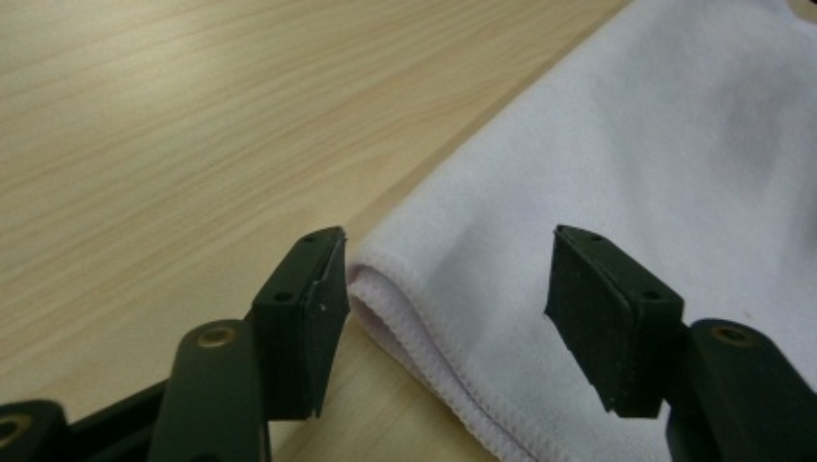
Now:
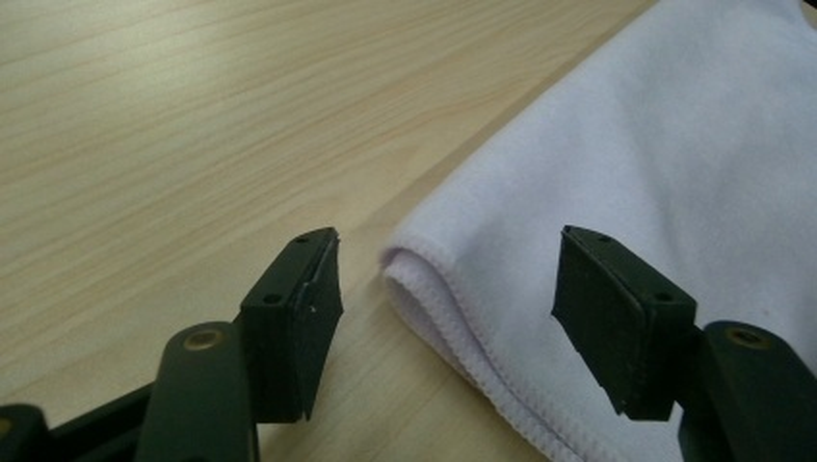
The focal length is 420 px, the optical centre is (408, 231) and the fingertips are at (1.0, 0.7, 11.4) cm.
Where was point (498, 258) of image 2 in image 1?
[465, 271]
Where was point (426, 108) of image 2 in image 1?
[398, 116]
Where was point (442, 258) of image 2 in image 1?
[403, 275]
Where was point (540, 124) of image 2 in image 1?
[513, 128]
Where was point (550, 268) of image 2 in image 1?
[522, 278]
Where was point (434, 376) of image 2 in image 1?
[404, 392]
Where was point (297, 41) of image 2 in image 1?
[276, 48]
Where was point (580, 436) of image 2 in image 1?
[552, 452]
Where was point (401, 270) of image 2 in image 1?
[364, 287]
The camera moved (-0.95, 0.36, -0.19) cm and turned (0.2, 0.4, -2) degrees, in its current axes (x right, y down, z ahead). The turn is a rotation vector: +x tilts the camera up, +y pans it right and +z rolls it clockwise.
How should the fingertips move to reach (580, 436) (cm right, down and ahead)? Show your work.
In image 1: (552, 452)
Lens distortion: small
Corrected for the turn = (552, 452) rotated by (-0.2, -0.4, 2) degrees = (541, 458)
Disparity in x = 541 - 580 = -39 px
Pixels from centre = 541 - 408 = 133 px
Depth = (focal length * move right - pixels from centre * move ahead) / disparity = (420 * (-0.95) - 133 * (-0.19)) / (-39) = (-399 - (-25.27)) / (-39) = -373.73 / (-39) = 9.6 cm
Right of the camera = (x - centre x) * depth / focal length = (580 - 408) * 9.6 / 420 = 3.9 cm
Down from the camera = (y - centre y) * depth / focal length = (436 - 231) * 9.6 / 420 = 4.7 cm
Offset = (right, down, depth) - fingertips = (3.9, 4.7, 9.6) - (1.0, 0.7, 11.4) = (2.9, 4.0, -1.8) cm
If I closed now, would that point be between the fingertips? no
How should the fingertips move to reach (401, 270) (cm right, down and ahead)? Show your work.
In image 1: (364, 287)
Lens distortion: small
Corrected for the turn = (364, 287) rotated by (-0.2, -0.4, 2) degrees = (359, 287)
Disparity in x = 359 - 401 = -42 px
Pixels from centre = 359 - 408 = -49 px
Depth = (focal length * move right - pixels from centre * move ahead) / disparity = (420 * (-0.95) - (-49) * (-0.19)) / (-42) = (-399 - 9.31) / (-42) = -408.31 / (-42) = 9.7 cm
Right of the camera = (x - centre x) * depth / focal length = (401 - 408) * 9.7 / 420 = -0.2 cm
Down from the camera = (y - centre y) * depth / focal length = (270 - 231) * 9.7 / 420 = 0.9 cm
Offset = (right, down, depth) - fingertips = (-0.2, 0.9, 9.7) - (1.0, 0.7, 11.4) = (-1.2, 0.2, -1.7) cm
If I closed now, would that point be between the fingertips? yes
